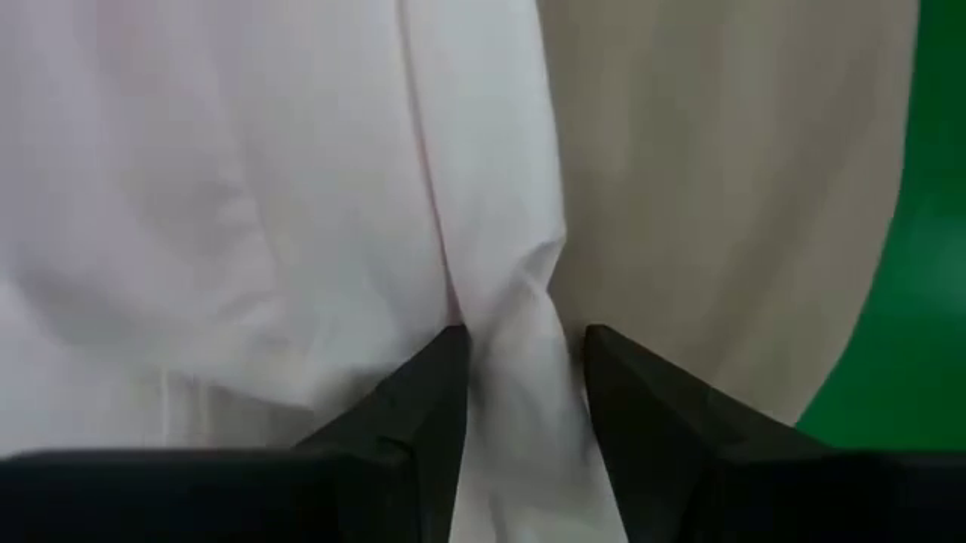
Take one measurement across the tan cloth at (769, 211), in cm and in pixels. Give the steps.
Physical size ≈ 7.2 cm
Edge pixels: (568, 211), (891, 211)
Size in the image = 891 - 568 = 323 px
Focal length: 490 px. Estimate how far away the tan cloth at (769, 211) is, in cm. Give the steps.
Distance from the camera = focal length * physical size / size in the image = 490 * 7.2 / 323 = 10.9 cm
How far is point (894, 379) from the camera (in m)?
0.212
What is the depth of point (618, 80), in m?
0.101
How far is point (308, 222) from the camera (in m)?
0.098
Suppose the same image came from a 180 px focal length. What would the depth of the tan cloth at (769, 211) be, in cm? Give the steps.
Distance from the camera = focal length * physical size / size in the image = 180 * 7.2 / 323 = 4.0 cm
